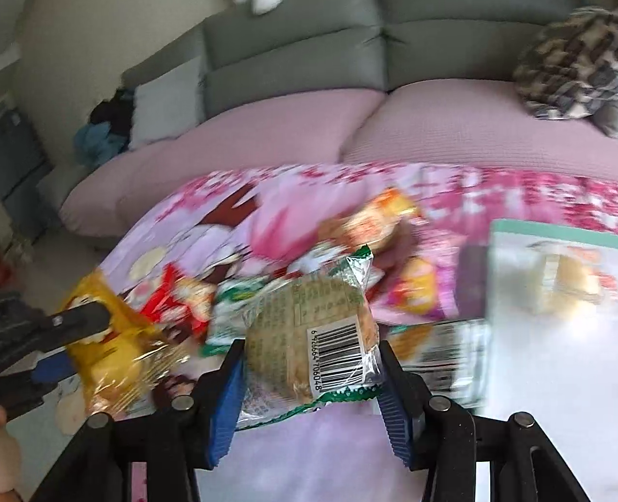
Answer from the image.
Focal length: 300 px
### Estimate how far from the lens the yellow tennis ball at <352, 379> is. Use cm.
no yellow tennis ball visible

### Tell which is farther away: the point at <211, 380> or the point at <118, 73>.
the point at <118, 73>

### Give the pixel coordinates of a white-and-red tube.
white-and-red tube not visible

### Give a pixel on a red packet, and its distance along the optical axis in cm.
<172, 300>, 23.1 centimeters

